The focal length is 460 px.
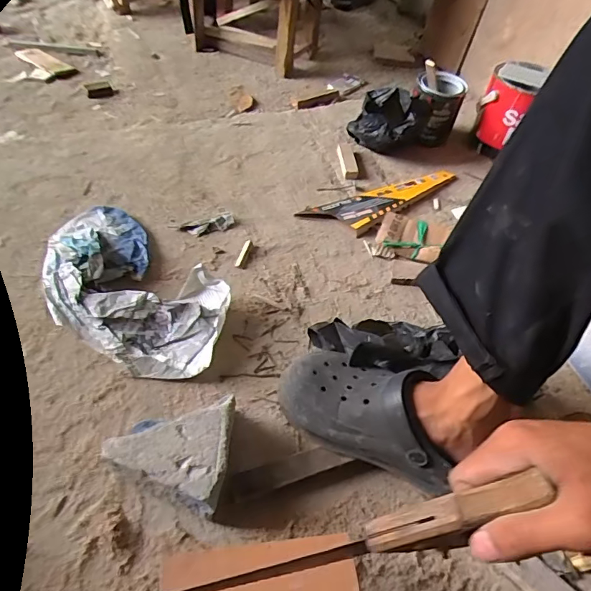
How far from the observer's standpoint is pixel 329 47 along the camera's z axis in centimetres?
150.2

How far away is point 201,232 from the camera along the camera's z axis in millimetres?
789

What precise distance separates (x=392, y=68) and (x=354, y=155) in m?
0.52

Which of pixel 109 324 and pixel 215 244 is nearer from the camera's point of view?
pixel 109 324

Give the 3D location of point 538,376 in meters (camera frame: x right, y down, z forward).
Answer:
(0.225, 0.075, 0.422)

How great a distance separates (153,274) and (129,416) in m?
0.24

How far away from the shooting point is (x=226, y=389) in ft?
2.00

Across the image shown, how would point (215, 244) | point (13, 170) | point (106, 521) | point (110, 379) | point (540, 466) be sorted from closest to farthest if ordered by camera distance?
point (540, 466) → point (106, 521) → point (110, 379) → point (215, 244) → point (13, 170)

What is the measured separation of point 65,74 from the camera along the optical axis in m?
1.14

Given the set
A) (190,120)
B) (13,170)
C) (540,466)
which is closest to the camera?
(540,466)

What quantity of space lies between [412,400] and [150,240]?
501mm

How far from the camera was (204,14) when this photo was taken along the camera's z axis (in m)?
1.29

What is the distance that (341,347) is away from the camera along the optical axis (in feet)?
2.01

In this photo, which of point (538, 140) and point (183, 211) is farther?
point (183, 211)

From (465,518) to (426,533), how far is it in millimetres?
26

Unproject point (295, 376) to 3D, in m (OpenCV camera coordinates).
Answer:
(0.000, 0.096, 0.540)

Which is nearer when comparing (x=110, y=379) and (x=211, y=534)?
(x=211, y=534)

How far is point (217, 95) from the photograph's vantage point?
46.24 inches

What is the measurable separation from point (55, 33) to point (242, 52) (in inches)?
21.66

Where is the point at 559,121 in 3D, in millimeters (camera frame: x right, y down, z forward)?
(205, -135, 354)

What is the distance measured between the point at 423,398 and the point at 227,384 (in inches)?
10.27

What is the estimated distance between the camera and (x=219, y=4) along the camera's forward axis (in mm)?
1260

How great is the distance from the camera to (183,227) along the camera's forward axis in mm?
793
